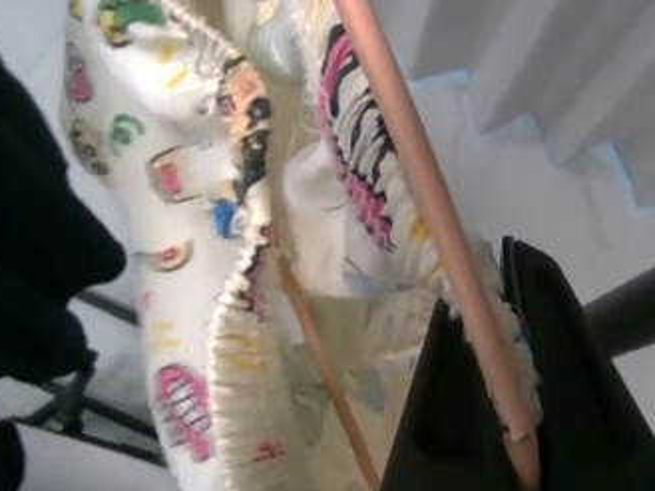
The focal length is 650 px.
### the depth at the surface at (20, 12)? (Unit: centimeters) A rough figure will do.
127

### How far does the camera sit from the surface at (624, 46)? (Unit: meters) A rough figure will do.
0.98

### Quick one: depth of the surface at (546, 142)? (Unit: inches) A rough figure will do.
51

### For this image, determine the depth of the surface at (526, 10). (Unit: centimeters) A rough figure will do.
103

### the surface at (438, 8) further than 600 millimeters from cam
Yes.

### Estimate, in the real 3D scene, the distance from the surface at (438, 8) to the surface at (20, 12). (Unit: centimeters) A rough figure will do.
75

